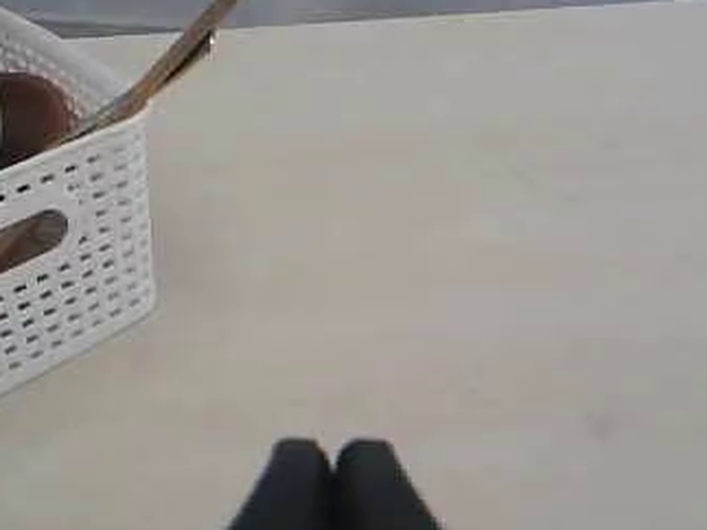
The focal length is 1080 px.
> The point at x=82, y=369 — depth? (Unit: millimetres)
392 mm
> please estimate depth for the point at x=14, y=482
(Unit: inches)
13.7 in
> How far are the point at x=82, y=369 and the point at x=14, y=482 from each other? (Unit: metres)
0.056 m
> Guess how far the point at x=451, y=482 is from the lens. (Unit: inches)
13.4 in
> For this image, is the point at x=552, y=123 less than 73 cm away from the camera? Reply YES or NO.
YES
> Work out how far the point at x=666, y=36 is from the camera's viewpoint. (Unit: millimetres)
601 mm
